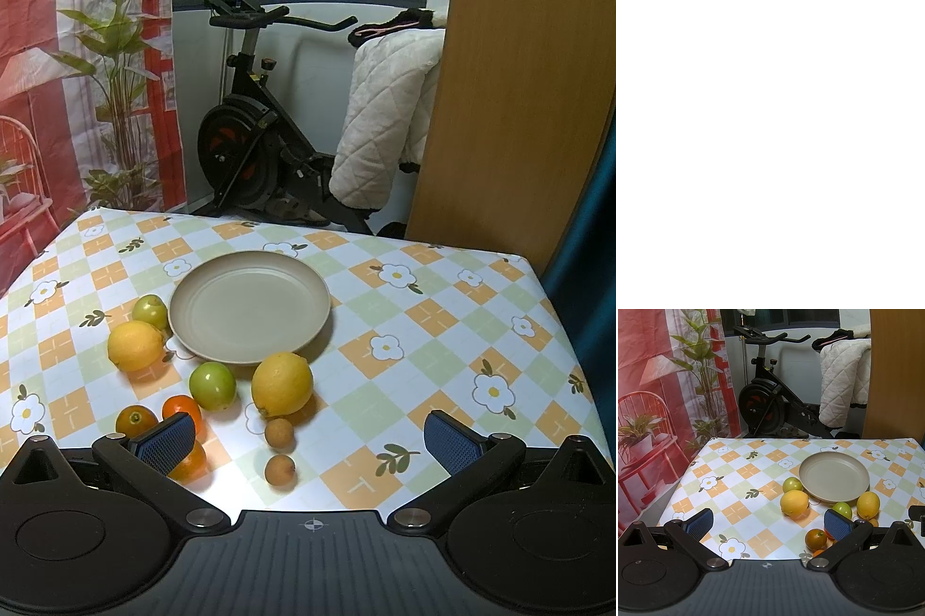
Operator: how far away is the point at column 133, row 316 from the camera in this shot
Robot: around 0.393 meters
Operator: I'd like the distance from the camera to the exercise bike at column 255, row 151.
Robot: around 1.269 meters
Operator: I need to know: is the checkered flower cloth at column 420, row 342 over 0.2 meters from the camera? Write 1 for yes and 0 for no.
Robot: 1
